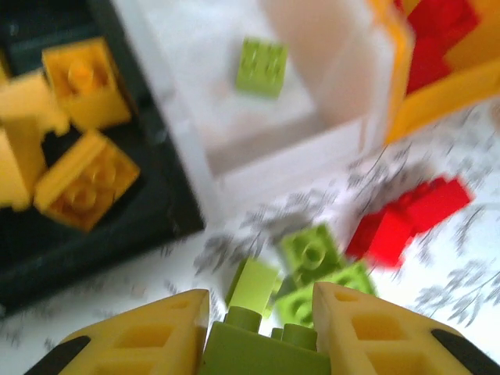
To pass between the orange-yellow lego near 23,166 and the small green lego near 262,62 without going around either, which side of the orange-yellow lego near 23,166 should the fingers skim past, right or left?
Answer:
right
Would it be a mistake to describe the orange-yellow lego near 23,166 as being to the right of the small green lego near 262,62 in this photo?
Answer:
yes
